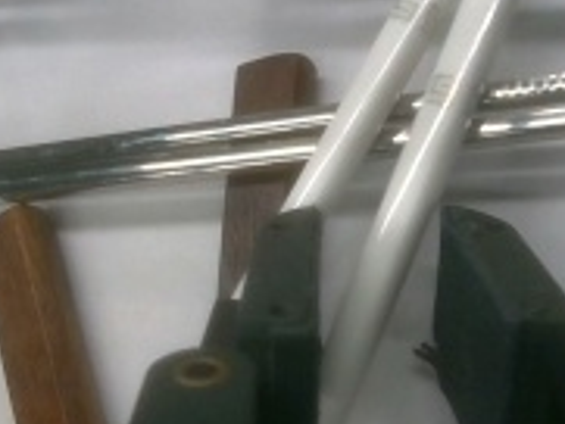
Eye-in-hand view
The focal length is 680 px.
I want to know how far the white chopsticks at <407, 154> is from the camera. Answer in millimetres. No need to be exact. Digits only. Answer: 90
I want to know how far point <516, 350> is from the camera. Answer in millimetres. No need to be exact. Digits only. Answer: 67
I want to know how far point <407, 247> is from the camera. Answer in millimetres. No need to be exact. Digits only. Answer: 89
